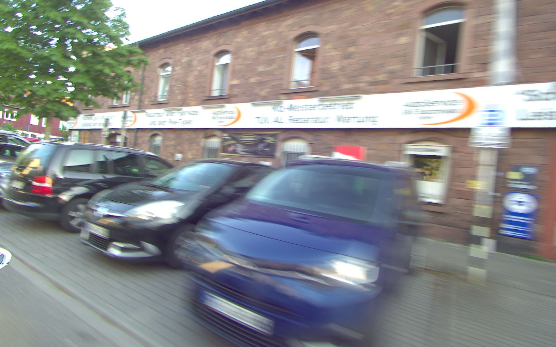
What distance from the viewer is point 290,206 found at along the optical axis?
9.55ft

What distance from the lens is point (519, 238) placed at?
6.83 metres

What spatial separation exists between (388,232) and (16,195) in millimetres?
6052

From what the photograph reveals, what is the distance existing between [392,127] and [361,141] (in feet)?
3.41

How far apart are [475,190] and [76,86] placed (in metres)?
12.8

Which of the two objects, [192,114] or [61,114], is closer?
[61,114]

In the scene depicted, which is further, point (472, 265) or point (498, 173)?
point (498, 173)

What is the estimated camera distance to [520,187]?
22.6 feet

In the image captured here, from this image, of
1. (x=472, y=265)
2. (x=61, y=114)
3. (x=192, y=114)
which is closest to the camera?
(x=472, y=265)

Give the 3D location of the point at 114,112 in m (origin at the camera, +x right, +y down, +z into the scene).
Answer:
(-10.54, -4.26, 18.25)

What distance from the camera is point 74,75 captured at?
28.0ft

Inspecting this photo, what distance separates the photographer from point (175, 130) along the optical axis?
47.9ft

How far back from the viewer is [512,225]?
6.92 m

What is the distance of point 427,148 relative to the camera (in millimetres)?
8033

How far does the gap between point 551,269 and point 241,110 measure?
409 inches

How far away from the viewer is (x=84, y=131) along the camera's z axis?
20.6 m

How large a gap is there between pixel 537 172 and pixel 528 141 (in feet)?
2.39

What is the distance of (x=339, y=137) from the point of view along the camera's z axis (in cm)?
955

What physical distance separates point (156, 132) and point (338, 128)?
1060 centimetres

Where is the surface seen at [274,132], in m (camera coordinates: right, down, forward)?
(-0.18, -1.83, 11.04)

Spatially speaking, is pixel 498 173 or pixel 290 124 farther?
pixel 290 124

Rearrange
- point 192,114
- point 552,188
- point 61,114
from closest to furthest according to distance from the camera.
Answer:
1. point 552,188
2. point 61,114
3. point 192,114

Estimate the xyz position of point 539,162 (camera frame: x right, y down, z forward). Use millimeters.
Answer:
(6104, -420, 6712)
